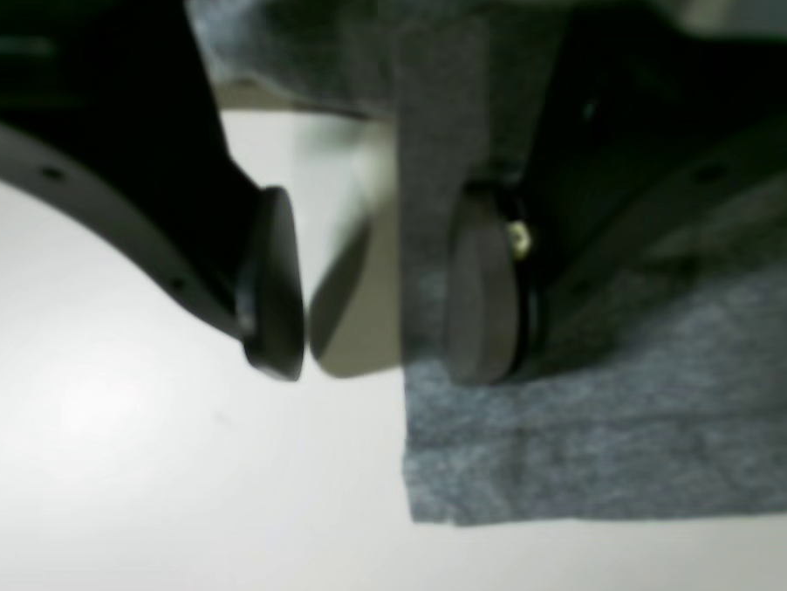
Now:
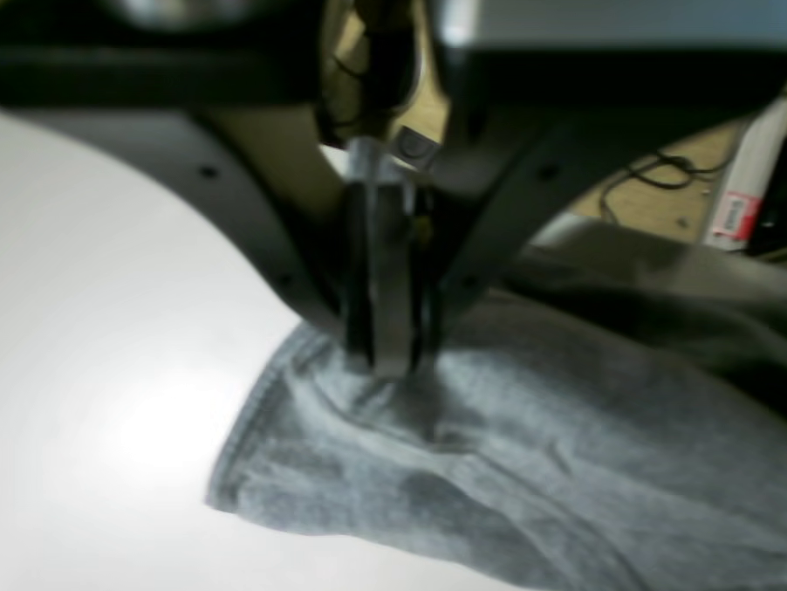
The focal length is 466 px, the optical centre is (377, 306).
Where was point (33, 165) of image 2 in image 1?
out of view
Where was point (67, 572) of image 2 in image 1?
out of view
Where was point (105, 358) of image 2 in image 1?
out of view
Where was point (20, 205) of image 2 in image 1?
out of view
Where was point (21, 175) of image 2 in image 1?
out of view
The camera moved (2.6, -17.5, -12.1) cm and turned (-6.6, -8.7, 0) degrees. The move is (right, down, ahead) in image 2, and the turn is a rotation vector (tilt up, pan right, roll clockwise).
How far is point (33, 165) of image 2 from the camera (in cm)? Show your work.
Match in image 1: out of view, so can't triangulate
Estimated depth ≈ 30.3 cm
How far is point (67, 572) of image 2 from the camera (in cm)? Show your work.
Match in image 1: out of view, so can't triangulate
Estimated depth ≈ 28.1 cm
